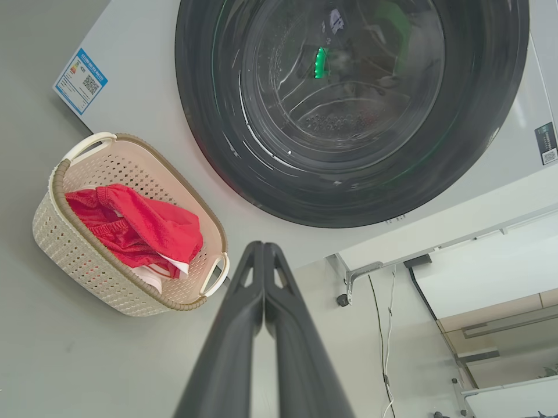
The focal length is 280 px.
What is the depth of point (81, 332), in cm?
39.7
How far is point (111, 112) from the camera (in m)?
0.52
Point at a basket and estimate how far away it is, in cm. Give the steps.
Location: (124, 161)
Endpoints: (79, 284), (184, 180)
Span in the image = √((184 - 79)² + (284 - 180)²) = 148 px
Physical span ≈ 23.6 cm
Depth = focal length × physical span / span in the image = 280 × 23.6 / 148 = 44.6 cm
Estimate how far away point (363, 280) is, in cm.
167.0
